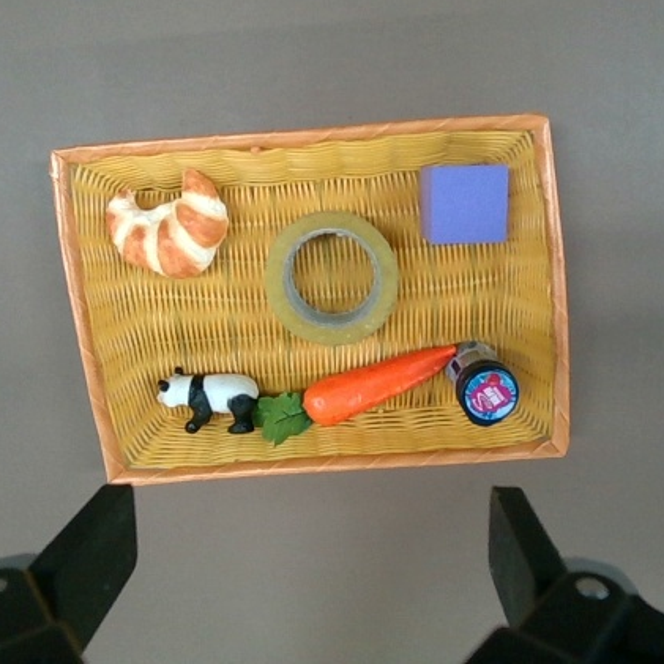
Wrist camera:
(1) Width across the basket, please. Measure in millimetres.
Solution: 277
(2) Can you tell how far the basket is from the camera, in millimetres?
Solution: 554
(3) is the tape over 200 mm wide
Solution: no
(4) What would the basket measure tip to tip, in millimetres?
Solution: 396
